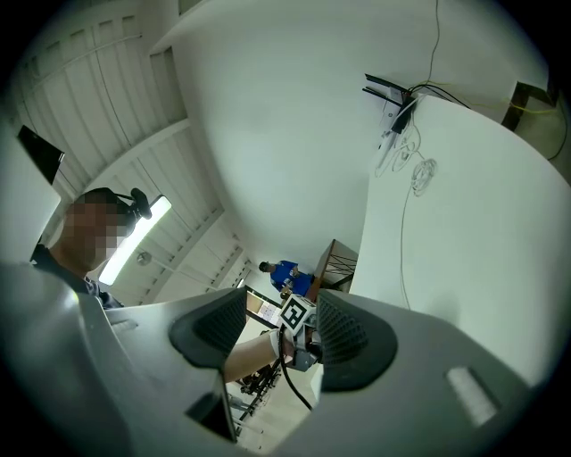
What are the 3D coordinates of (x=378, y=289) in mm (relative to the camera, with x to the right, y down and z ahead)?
(252, 176, 295)

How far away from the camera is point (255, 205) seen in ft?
5.890

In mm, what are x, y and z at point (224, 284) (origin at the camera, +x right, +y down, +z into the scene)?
(-1747, 1777, 3572)

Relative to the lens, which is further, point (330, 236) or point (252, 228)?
point (252, 228)

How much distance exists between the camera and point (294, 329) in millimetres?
223

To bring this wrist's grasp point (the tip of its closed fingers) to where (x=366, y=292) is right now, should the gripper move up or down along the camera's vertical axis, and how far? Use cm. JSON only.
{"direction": "down", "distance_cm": 15.8}

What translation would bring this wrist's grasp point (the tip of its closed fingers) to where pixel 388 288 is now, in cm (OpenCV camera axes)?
(25.6, 10.3, 15.0)

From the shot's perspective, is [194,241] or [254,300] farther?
[254,300]

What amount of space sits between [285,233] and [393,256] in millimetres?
1685

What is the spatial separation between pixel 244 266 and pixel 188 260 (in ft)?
7.518

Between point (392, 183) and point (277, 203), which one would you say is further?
point (277, 203)

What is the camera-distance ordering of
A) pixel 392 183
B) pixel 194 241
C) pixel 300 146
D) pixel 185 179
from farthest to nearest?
pixel 194 241, pixel 185 179, pixel 300 146, pixel 392 183

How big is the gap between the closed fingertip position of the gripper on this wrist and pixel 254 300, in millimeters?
4641

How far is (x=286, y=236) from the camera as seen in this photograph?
203.6 centimetres

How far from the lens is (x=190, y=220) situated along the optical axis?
1.950 meters

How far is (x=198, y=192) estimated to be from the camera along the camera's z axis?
1876 mm

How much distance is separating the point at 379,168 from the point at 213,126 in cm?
146.1

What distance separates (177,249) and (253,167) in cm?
185.2

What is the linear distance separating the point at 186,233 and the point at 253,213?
47.93 inches

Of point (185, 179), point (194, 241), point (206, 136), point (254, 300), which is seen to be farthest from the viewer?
point (254, 300)

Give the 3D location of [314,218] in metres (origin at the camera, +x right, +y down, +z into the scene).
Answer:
(0.330, -0.060, 1.442)

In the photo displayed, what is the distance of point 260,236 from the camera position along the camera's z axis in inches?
97.65

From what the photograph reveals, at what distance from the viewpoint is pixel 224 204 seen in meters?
2.249

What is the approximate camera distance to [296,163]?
1048mm

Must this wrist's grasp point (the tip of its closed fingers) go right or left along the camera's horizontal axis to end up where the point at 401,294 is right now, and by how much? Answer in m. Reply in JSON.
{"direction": "right", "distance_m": 0.246}

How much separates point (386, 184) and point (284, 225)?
1417mm

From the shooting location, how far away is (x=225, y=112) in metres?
0.915
